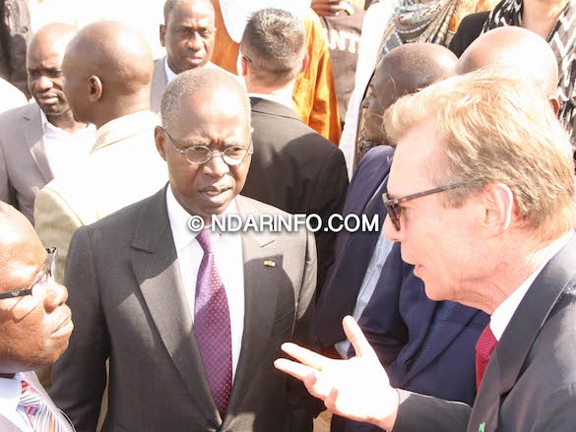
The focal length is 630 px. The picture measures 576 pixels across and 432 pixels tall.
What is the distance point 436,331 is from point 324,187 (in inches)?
49.6

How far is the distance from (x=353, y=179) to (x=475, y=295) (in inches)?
49.5

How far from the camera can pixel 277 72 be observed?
11.4 feet

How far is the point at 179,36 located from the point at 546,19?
2366 mm

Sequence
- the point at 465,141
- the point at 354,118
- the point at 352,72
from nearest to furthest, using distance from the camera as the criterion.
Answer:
the point at 465,141 → the point at 354,118 → the point at 352,72

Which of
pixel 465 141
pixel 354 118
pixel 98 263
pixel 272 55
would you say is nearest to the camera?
pixel 465 141

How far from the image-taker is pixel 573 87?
358 centimetres

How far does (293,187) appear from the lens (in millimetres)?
3240

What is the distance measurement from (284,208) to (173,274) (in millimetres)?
1138

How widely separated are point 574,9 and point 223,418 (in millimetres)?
2988

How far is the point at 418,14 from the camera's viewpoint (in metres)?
4.41

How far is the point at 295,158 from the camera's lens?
10.6 feet

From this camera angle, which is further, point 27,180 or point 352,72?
point 352,72

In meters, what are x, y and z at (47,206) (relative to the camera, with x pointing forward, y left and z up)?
(2.48, 0.94, 0.04)

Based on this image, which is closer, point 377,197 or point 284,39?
point 377,197

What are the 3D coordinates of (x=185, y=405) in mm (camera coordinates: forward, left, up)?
(2201, 358, -664)

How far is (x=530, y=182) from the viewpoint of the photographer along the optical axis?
156cm

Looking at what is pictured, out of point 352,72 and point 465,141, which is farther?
point 352,72

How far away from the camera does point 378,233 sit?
8.62 ft

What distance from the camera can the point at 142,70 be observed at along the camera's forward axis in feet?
9.70

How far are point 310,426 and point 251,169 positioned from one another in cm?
131

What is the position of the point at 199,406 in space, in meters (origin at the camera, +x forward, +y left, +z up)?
(2.20, 0.31, -0.67)

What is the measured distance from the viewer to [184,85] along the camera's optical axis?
240 centimetres
